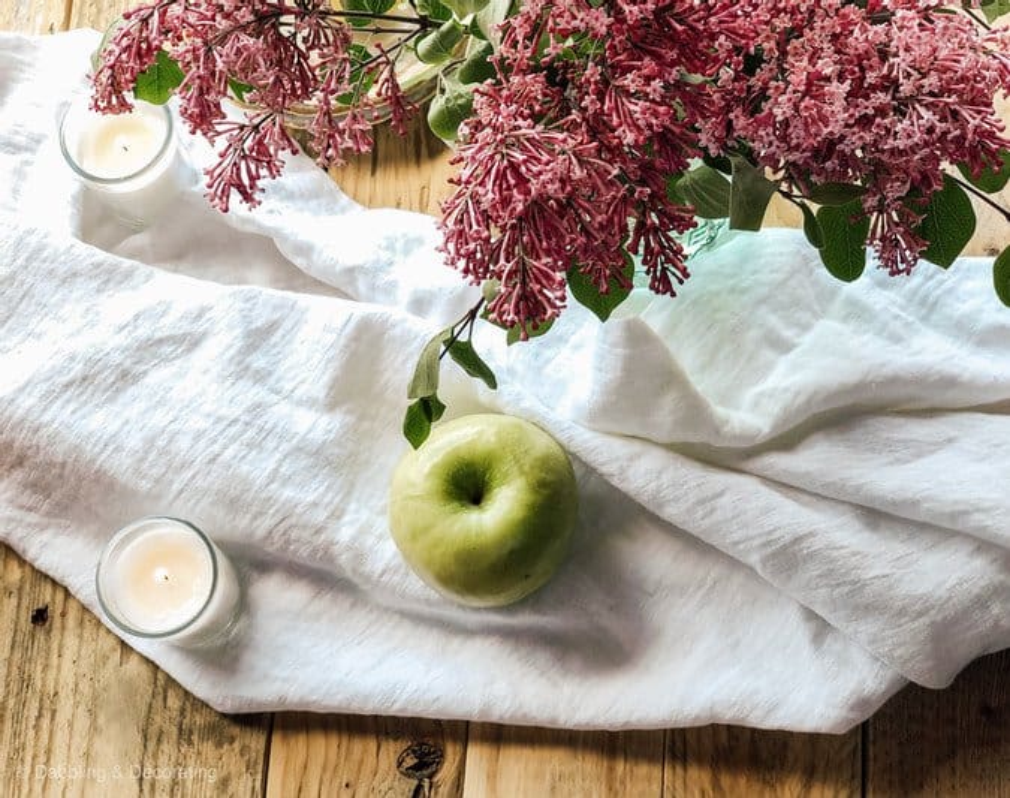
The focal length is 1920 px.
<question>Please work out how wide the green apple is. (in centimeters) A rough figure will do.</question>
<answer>8 centimeters</answer>
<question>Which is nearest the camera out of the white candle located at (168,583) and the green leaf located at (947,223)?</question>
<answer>The green leaf</answer>
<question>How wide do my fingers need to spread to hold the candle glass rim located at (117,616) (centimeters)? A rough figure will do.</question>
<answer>5 centimeters</answer>
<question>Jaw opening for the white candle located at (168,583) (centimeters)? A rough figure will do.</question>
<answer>5 centimeters</answer>
